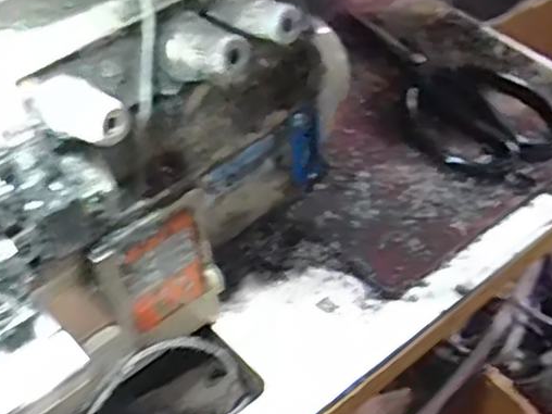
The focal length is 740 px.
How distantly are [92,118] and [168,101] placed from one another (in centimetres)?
7.4

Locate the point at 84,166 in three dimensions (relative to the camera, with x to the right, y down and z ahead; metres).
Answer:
(-0.091, -0.019, 0.345)

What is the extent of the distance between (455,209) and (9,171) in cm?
33.3

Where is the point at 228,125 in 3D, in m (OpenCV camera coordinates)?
(-0.028, -0.044, 0.421)

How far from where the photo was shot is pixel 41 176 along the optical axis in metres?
0.320

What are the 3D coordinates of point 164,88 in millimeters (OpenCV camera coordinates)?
(-53, -55, 356)

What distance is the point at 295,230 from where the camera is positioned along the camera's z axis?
1.717 feet

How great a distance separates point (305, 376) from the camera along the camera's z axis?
1.772ft

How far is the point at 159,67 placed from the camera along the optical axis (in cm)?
35.0

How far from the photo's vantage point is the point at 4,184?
312mm

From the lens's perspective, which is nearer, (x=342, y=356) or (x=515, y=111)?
(x=342, y=356)

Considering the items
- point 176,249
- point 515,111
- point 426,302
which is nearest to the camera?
point 176,249

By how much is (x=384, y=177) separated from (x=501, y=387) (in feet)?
0.570

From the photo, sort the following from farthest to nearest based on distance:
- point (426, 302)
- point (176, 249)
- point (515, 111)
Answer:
point (515, 111) → point (426, 302) → point (176, 249)

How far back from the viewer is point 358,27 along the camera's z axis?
2.180 feet

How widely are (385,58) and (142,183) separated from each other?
0.330 metres

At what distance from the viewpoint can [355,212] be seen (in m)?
0.532

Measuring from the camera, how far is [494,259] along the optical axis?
0.521m

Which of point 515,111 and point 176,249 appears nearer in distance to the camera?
point 176,249

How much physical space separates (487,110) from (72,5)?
0.374 metres

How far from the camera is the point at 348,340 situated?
19.98 inches

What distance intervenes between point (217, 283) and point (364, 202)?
0.489ft
